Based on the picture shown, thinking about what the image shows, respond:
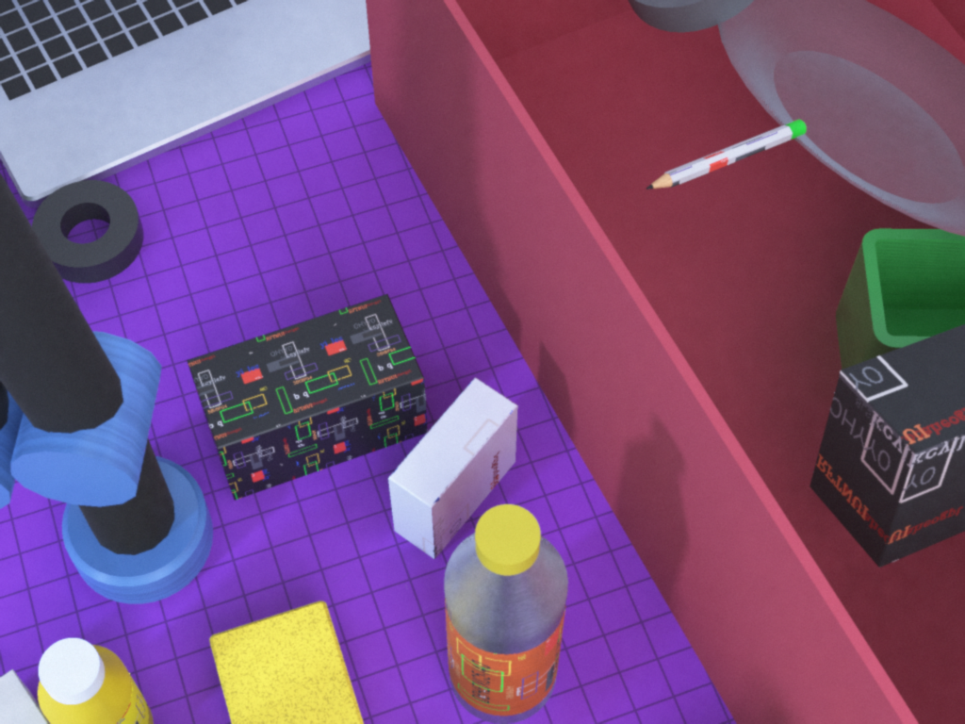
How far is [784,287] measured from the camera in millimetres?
1018

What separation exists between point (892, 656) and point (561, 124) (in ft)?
1.366

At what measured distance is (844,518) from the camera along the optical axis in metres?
0.850

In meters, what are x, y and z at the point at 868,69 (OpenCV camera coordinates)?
(0.252, -0.191, 1.040)

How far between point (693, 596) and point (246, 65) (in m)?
0.492

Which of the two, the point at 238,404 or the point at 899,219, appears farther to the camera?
the point at 899,219

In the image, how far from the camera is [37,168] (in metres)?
1.053

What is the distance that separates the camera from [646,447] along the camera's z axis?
0.833 m

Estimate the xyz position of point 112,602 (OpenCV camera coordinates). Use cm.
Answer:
(-21.3, 13.9, 91.5)

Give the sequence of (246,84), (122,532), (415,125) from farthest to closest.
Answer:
1. (246,84)
2. (415,125)
3. (122,532)

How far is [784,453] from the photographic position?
0.959m

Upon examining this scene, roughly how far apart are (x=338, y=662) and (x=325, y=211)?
1.065 ft

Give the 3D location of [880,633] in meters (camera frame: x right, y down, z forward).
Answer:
(0.226, 0.154, 0.904)

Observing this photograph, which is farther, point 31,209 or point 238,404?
point 31,209

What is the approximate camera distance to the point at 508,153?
2.795 ft

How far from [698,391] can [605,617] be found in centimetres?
22.4

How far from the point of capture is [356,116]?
42.90 inches

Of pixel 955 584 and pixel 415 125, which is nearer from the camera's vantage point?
pixel 955 584

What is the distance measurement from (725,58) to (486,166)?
0.942ft

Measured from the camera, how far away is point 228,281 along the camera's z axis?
1.023 m

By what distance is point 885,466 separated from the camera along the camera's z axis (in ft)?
2.625

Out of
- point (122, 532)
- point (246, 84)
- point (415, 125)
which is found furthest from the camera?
point (246, 84)

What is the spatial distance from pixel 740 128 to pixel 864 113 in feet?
0.355
